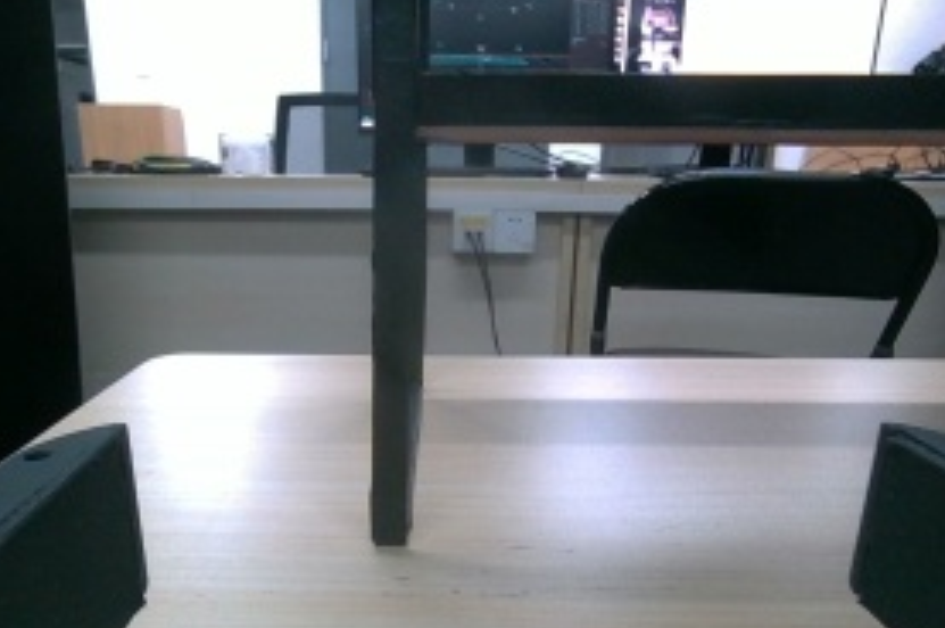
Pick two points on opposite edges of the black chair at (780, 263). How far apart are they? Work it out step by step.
Actual size: about 42.2 cm
Opposite edges: (602, 261), (933, 265)
Size in pixels = sqrt((933 - 602)^2 + (265 - 261)^2) = 331 px
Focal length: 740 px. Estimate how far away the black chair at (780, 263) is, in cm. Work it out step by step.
Distance from the camera = focal length * actual size / size in pixels = 740 * 42.2 / 331 = 94.3 cm
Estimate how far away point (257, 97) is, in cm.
347.3
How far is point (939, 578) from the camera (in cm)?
8.3
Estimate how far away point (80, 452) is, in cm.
8.5
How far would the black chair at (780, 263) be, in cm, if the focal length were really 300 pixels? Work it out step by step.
Distance from the camera = focal length * actual size / size in pixels = 300 * 42.2 / 331 = 38.2 cm
